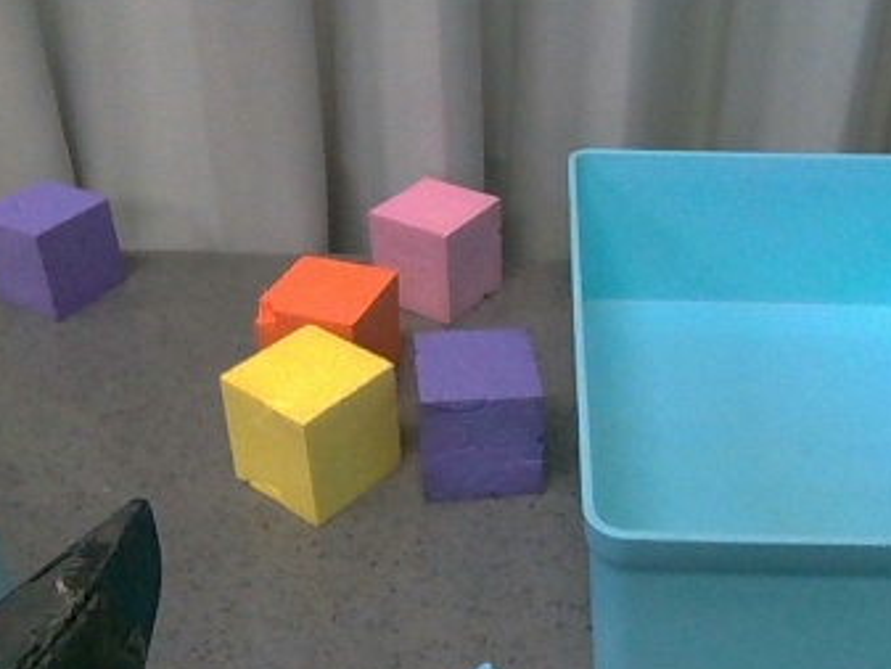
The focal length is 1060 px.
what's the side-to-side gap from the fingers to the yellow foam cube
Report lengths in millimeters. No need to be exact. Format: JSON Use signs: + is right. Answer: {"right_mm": -88}
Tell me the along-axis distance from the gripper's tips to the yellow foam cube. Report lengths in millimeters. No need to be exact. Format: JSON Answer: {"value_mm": 311}
